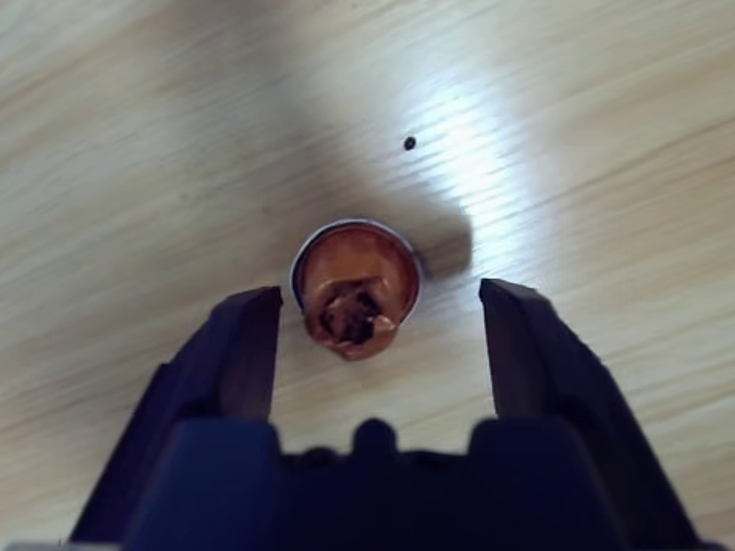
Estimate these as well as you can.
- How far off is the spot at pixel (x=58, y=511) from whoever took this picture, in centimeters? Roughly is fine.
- 17 cm
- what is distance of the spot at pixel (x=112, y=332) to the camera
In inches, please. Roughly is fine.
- 6 in
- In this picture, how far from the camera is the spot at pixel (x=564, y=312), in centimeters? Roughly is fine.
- 14 cm
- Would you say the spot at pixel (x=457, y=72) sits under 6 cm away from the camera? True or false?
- False
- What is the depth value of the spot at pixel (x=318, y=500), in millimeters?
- 49 mm
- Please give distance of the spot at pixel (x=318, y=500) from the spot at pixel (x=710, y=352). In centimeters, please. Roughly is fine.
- 16 cm
